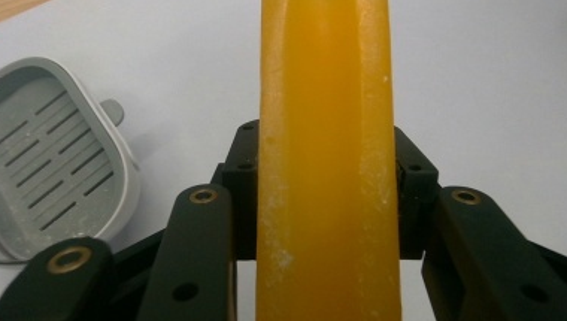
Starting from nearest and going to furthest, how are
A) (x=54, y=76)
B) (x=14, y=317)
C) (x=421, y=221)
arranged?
1. (x=14, y=317)
2. (x=421, y=221)
3. (x=54, y=76)

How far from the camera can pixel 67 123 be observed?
205 mm

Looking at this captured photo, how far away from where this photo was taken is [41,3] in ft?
0.97

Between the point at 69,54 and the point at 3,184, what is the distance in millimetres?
118

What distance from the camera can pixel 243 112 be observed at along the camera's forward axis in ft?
0.84

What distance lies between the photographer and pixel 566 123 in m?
0.27

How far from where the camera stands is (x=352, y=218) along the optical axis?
64 mm

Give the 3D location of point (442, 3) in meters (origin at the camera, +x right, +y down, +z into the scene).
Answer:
(0.154, -0.152, 0.303)

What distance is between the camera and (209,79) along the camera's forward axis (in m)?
0.27

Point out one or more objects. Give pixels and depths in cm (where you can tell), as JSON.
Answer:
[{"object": "orange soap bar", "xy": [326, 160]}, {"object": "grey slotted soap dish", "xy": [47, 160], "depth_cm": 20.3}]

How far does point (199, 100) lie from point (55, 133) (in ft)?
0.32

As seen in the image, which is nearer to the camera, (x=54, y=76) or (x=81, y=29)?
(x=54, y=76)

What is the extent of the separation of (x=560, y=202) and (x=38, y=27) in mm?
446

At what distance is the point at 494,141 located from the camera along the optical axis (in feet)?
0.85

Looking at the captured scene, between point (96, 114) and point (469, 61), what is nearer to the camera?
point (96, 114)

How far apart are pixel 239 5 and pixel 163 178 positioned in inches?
6.67

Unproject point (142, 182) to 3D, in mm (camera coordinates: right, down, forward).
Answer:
(-101, 16, 235)

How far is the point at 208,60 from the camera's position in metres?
0.27
